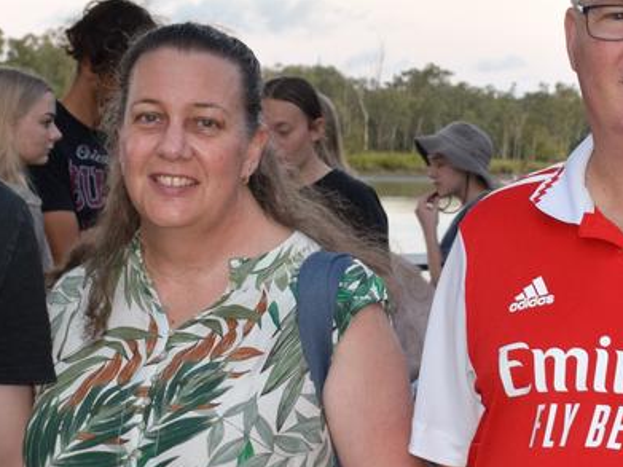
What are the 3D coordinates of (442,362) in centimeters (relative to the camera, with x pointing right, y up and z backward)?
(20, -20, -247)

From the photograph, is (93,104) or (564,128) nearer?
(93,104)

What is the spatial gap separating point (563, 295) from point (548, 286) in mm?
35

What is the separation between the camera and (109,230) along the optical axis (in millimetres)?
2751

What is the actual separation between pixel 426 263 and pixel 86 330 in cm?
881

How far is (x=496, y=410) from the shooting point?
92.0 inches

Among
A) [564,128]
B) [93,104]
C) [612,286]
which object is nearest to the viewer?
[612,286]

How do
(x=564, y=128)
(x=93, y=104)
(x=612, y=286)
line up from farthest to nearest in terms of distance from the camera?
(x=564, y=128) → (x=93, y=104) → (x=612, y=286)

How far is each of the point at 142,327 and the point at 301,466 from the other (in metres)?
0.35

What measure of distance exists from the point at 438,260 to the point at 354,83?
1305 mm

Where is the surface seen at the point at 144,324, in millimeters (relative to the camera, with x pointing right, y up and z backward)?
(-265, -146, -2595)

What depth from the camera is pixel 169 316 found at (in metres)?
2.60

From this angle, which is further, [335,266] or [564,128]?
[564,128]

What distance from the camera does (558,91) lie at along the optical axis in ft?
24.2

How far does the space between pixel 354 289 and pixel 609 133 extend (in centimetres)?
48

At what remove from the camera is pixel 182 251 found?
8.64ft

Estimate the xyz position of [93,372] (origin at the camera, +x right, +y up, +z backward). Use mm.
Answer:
(-345, -222, -2595)

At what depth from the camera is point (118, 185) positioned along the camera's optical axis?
274 cm

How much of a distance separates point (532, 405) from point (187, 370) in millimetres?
568

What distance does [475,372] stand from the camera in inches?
94.5

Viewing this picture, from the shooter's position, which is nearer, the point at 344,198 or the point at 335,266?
the point at 335,266

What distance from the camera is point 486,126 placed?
9.64 metres

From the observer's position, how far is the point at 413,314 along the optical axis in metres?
3.16
